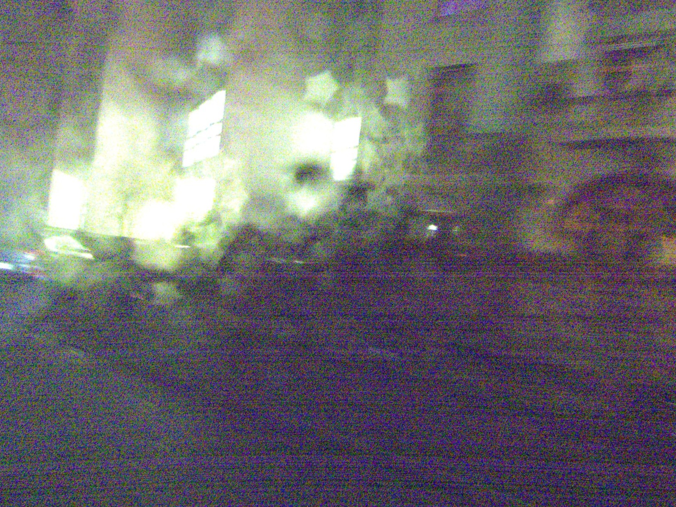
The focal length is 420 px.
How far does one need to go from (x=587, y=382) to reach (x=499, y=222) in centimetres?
650

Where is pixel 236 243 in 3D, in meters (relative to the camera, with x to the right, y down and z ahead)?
(-2.01, -0.20, 8.16)

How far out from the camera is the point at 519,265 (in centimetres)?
579

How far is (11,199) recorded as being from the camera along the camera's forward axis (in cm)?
2845

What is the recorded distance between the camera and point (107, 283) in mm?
9326

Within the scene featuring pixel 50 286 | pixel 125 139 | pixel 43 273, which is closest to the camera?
pixel 43 273

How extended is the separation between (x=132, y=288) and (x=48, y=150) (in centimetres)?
2728

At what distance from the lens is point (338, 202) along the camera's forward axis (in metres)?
8.31

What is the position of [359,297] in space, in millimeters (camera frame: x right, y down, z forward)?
(339, 671, 6583)

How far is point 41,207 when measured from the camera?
28.2 meters

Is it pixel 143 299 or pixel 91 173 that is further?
pixel 91 173

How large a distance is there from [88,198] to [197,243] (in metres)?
12.5

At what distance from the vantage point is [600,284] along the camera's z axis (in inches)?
214

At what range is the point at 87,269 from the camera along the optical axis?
949cm

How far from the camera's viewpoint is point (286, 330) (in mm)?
7223

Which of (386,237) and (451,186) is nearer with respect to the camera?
(386,237)

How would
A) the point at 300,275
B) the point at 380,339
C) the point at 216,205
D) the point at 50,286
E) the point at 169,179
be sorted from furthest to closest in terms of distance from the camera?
the point at 169,179 > the point at 216,205 > the point at 50,286 > the point at 300,275 > the point at 380,339

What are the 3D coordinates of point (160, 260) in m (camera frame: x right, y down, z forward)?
(-4.39, 0.15, 10.08)

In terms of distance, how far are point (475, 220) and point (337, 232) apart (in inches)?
208

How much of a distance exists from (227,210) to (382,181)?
7.19 meters

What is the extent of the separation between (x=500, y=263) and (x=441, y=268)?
0.86m

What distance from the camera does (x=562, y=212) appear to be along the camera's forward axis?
1033 centimetres

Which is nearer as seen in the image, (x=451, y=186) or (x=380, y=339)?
(x=380, y=339)
